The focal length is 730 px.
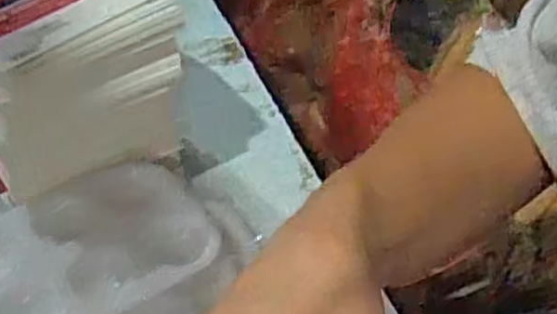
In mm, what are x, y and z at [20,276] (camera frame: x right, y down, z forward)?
(-121, 56, 325)

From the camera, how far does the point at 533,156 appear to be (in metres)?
0.365

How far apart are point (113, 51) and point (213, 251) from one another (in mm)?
109

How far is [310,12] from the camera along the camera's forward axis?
2.986 feet

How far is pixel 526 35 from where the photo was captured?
362 mm

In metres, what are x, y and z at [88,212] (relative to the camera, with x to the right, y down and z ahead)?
(-0.098, 0.028, 0.362)

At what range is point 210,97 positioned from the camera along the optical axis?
1.669 feet

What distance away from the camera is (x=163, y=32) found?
36.5cm

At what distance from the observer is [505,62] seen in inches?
14.53

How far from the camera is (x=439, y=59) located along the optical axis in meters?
0.782

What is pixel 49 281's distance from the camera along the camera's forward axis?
1.068 feet

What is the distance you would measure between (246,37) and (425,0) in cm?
22.4

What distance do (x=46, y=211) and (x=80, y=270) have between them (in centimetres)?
4.1

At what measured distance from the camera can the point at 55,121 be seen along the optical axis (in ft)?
1.142

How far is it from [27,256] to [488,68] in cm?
24.4

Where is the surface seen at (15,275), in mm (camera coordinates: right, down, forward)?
(-124, 56, 326)

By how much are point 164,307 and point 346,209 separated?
0.119 metres

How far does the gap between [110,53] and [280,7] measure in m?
0.572
